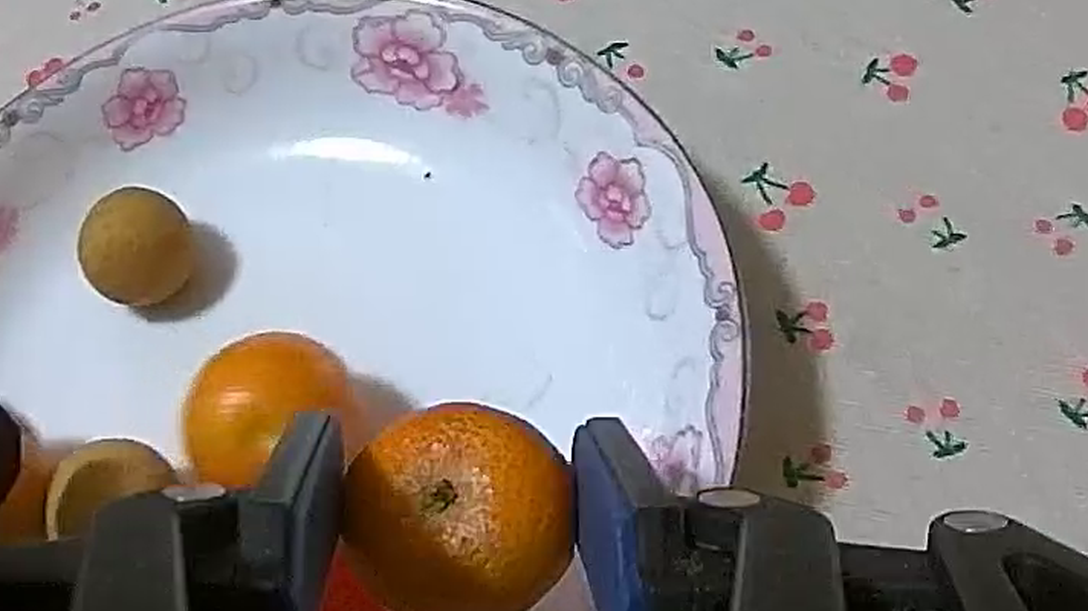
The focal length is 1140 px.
Operator: Dragging a cursor across the photo from the left edge to the right edge, which would it pass first, the brown longan or the orange located at (460, 515)?
Robot: the brown longan
Operator: If I push the brown longan from its left side, will it move away from the centre or toward the centre of the photo?
Robot: toward the centre
